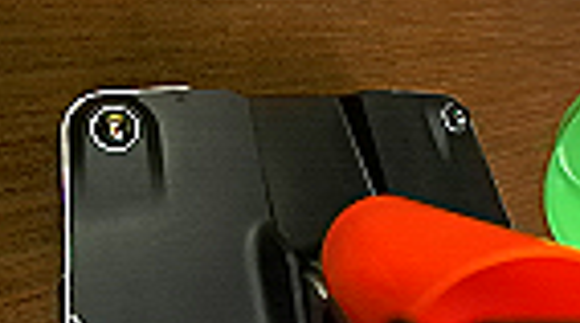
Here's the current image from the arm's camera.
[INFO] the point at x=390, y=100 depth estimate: 641 mm
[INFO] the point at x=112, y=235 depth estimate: 399 mm
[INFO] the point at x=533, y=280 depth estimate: 145 mm
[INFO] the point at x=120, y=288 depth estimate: 388 mm
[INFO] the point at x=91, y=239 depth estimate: 391 mm
